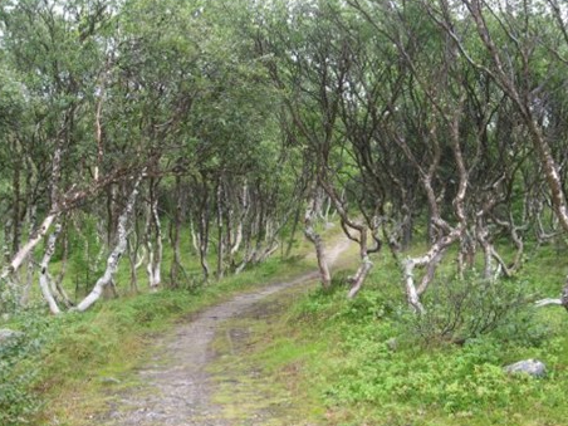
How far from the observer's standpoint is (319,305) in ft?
60.8

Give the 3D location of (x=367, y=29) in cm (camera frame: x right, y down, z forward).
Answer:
(272, -598, 1926)

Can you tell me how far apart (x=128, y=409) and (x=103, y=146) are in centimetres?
1258

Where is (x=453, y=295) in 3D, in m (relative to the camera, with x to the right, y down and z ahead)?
(3.62, 1.78, 12.79)

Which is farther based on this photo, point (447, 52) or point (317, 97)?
point (317, 97)

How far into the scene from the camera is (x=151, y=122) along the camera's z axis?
69.6 ft

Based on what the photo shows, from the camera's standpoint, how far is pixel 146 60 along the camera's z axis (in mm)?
19492

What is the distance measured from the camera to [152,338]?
61.3ft

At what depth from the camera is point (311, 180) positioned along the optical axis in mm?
33199

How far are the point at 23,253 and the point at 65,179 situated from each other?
32.2ft

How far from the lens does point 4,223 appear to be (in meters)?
30.1

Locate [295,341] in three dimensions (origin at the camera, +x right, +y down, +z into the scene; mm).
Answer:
(329, 3543, 16502)

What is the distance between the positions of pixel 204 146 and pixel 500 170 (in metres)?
11.3

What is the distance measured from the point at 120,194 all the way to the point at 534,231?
71.3ft

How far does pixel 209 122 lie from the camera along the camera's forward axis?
21.8m

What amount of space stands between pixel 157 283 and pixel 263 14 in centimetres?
1302

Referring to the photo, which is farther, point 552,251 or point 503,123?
point 552,251

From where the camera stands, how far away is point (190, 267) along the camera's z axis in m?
40.3

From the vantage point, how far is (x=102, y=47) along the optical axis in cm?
1965

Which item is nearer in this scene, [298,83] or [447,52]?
[447,52]

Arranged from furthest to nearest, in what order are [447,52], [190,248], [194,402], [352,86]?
[190,248], [352,86], [447,52], [194,402]

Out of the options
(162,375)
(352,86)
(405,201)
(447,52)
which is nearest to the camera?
(162,375)

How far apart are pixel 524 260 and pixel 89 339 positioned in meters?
19.4
